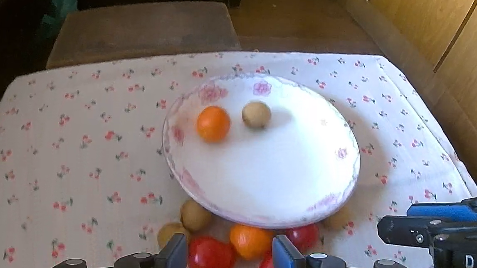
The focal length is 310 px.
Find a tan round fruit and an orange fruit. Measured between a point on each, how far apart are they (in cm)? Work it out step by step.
Tan round fruit: at (256, 114), depth ≈ 30.6 cm
Orange fruit: at (213, 123), depth ≈ 28.8 cm
Gap in the image plane ≈ 4.4 cm
Depth gap = 30.6 - 28.8 = 1.8 cm
Total distance = √(gap in the image plane² + depth gap²) = √(4.4² + 1.8²) = 4.8 cm
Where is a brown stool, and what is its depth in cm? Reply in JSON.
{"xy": [145, 25], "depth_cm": 41.9}
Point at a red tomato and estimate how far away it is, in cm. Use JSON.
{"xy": [210, 257], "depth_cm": 21.7}
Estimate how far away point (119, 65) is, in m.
0.363
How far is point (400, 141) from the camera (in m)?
0.342
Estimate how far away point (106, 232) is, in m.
0.238
